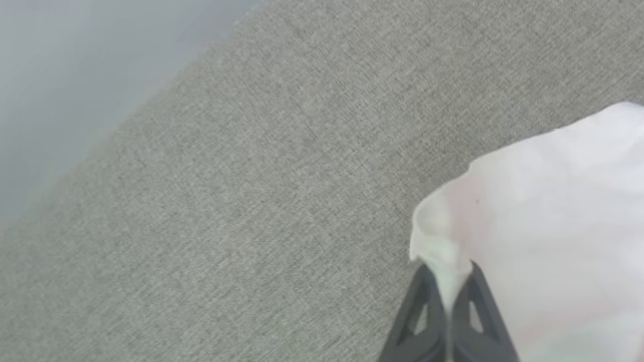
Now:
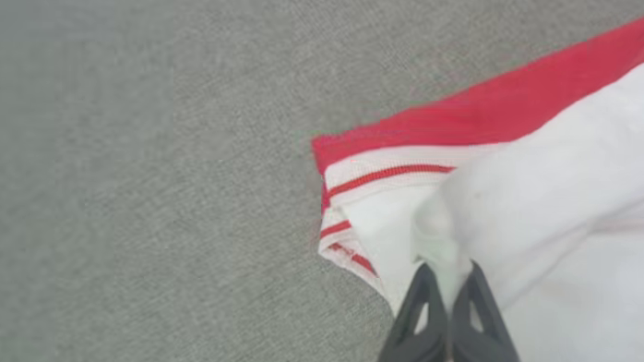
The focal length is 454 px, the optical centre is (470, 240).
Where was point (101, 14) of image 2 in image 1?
out of view
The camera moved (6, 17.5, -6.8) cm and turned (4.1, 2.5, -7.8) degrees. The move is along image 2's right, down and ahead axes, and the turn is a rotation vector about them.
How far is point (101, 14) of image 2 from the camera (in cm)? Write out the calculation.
Same point in image 1: out of view, so can't triangulate
Depth ≈ 23.0 cm
